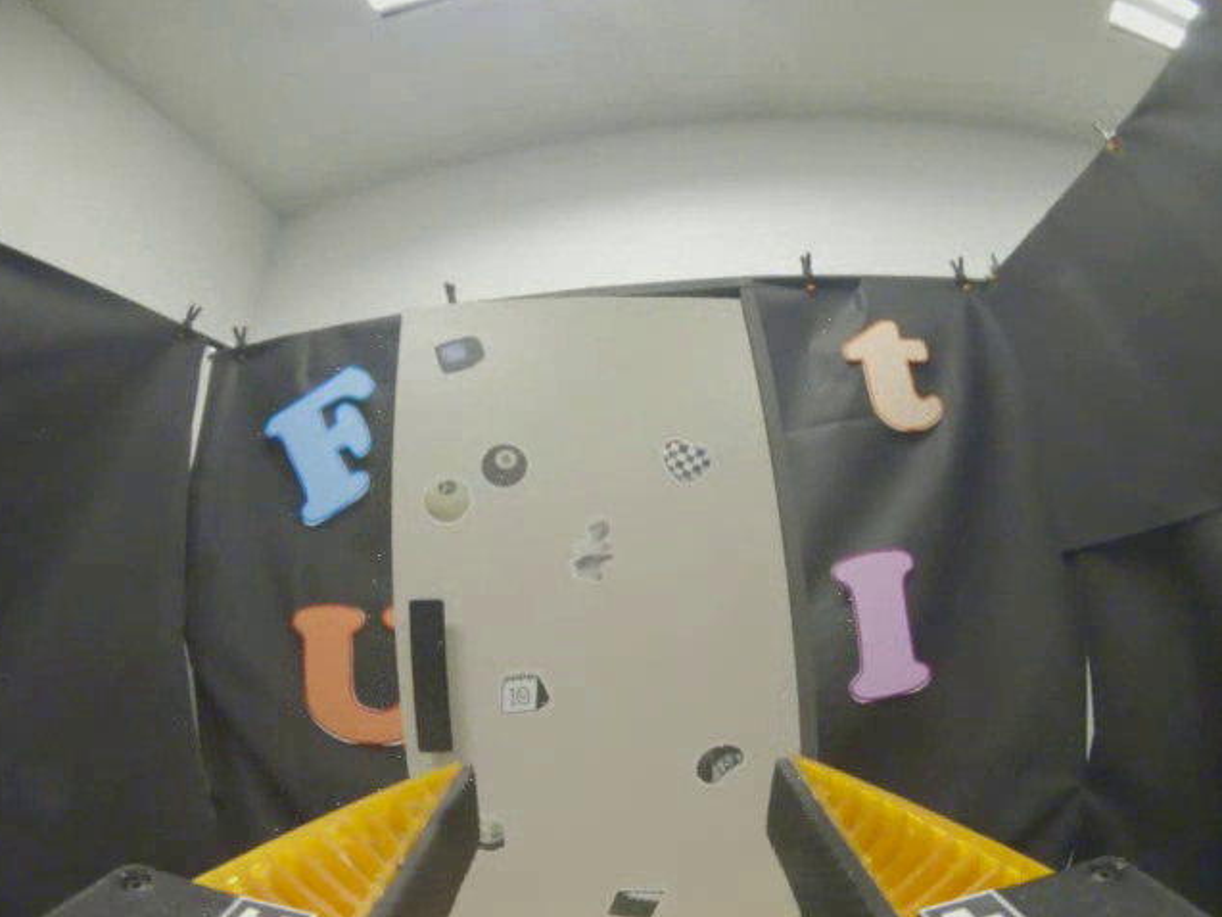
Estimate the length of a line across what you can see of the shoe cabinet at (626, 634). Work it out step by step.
Real span ≈ 33.2 cm
Edge pixels: (444, 653), (791, 618)
Span in pixels = √((791 − 444)² + (653 − 618)²) = 349 px
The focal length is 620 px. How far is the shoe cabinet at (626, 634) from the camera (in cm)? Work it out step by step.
Depth = focal length × real span ÷ span in pixels = 620 × 33.2 ÷ 349 = 59.0 cm
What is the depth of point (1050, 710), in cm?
88.2
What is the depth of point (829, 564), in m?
1.05
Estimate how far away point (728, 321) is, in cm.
63.3
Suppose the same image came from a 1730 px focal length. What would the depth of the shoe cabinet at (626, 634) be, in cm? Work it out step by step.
Depth = focal length × real span ÷ span in pixels = 1730 × 33.2 ÷ 349 = 164.6 cm
